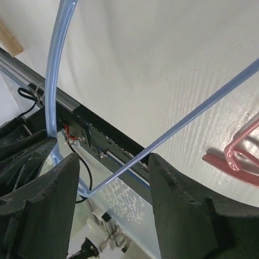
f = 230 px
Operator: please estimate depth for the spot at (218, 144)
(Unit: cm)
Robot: Approximately 22.6cm.
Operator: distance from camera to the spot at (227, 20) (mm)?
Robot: Approximately 150mm.
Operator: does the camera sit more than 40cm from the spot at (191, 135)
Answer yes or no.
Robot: No.
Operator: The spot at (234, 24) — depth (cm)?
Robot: Approximately 14.8cm.
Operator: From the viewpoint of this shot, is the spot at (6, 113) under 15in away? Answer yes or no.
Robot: No.
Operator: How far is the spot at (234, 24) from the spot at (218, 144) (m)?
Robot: Approximately 0.113m.
